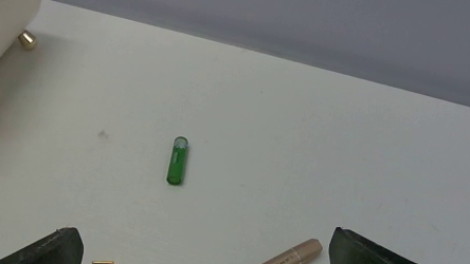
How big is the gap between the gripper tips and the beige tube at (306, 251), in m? ~0.33 m.
